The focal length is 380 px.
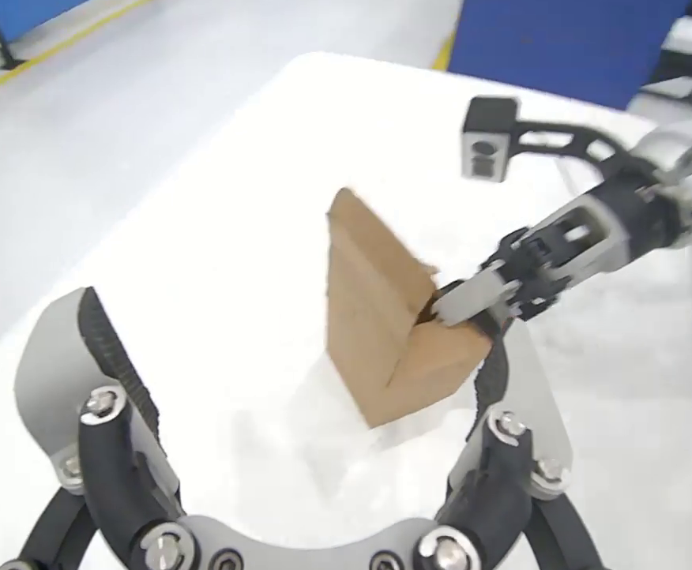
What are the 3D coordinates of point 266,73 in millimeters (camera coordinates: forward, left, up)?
(2124, 444, 1191)

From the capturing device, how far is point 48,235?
132.3cm

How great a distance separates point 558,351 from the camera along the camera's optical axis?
1.132ft

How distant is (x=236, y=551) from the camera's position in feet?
0.188

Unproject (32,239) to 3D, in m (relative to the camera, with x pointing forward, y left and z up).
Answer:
(1.307, 1.193, 0.180)

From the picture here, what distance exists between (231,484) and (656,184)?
1.117ft

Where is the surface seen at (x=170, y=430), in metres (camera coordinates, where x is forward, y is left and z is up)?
(0.278, 0.138, -0.114)

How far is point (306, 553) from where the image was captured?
57 mm

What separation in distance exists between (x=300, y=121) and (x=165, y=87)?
190.4cm

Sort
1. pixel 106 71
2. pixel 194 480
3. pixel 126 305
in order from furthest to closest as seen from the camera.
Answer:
pixel 106 71 → pixel 126 305 → pixel 194 480

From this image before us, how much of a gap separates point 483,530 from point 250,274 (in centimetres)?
34.0

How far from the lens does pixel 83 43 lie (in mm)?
2294

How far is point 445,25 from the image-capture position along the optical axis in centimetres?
259.6

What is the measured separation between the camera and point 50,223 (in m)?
1.360

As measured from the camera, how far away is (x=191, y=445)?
10.69 inches

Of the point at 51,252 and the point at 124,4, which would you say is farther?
the point at 124,4

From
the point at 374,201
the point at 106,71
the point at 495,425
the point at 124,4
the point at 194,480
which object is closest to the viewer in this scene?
the point at 495,425

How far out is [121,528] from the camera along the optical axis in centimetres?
5.6

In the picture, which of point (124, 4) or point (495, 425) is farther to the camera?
point (124, 4)

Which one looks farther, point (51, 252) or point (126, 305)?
point (51, 252)

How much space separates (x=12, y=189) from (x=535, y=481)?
2.059 metres

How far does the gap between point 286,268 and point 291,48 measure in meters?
2.409

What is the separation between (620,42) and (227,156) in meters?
1.323
